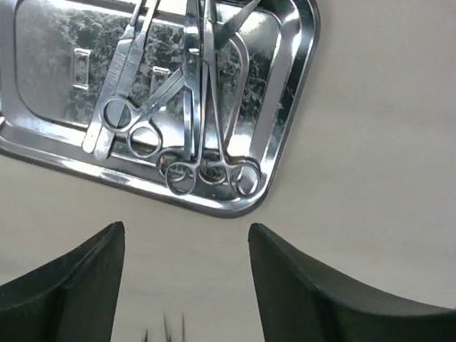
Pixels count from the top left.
Measure the sideways offset of the tray located at (42, 29) from the jaws.
A: left 102 millimeters
B: right 102 millimeters
A
